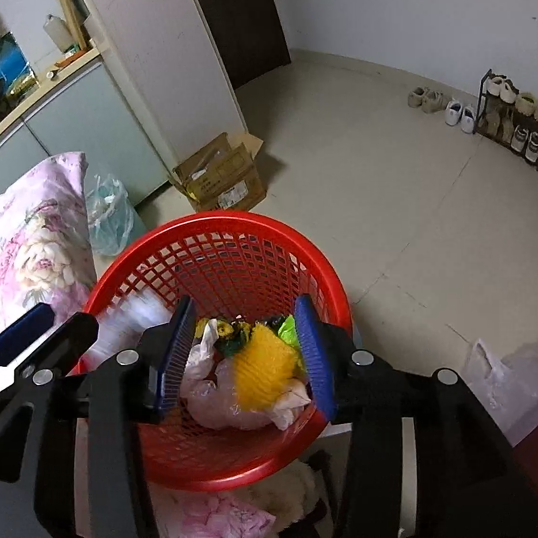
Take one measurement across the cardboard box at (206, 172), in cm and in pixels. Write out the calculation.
Actual size ≈ 30.3 cm
Edges: (175, 174), (256, 170)
Size in the image = √((256 - 175)² + (174 - 170)²) = 81 px
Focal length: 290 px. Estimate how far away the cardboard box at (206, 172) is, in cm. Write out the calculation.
Depth = focal length · actual size / size in the image = 290 · 30.3 / 81 = 108.5 cm
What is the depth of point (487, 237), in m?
0.763
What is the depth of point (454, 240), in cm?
80.6
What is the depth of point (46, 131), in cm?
88.7
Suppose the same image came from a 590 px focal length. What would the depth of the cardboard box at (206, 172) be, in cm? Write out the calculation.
Depth = focal length · actual size / size in the image = 590 · 30.3 / 81 = 220.7 cm
